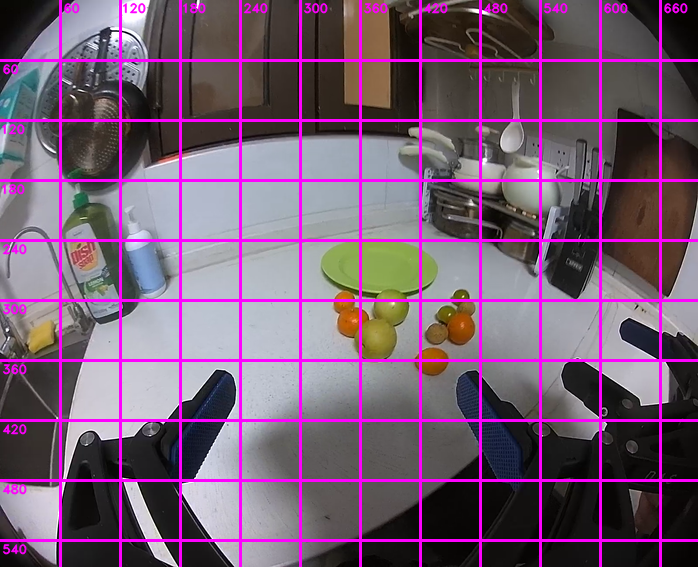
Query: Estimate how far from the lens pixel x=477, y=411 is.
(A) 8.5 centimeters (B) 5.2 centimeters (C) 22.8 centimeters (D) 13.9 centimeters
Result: A
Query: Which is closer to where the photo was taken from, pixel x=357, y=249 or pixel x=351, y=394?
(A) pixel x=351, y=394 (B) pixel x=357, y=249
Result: A
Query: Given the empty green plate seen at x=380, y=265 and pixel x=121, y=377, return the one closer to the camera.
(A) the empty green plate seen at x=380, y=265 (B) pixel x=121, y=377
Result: B
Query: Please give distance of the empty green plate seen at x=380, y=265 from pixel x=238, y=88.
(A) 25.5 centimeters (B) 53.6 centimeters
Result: B
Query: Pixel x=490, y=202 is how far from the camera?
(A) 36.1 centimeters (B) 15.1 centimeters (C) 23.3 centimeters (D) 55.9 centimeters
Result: D
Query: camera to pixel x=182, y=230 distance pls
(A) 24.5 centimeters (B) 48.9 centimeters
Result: B
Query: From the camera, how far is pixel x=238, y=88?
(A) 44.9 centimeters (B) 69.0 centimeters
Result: A
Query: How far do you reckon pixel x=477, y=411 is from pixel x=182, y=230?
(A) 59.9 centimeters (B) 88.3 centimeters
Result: A
